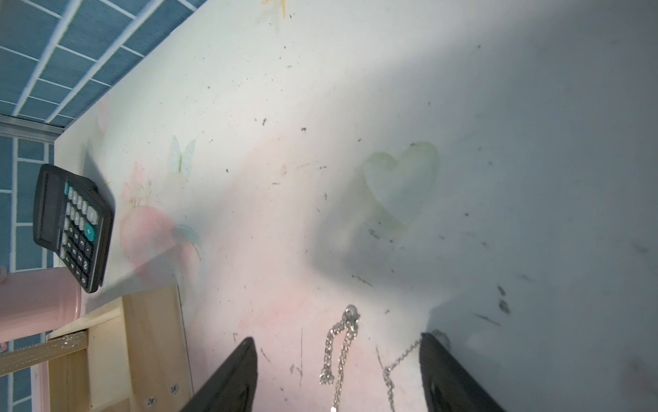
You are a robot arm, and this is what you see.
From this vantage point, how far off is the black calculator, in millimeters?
309 mm.
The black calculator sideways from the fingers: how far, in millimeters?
Left: 351 mm.
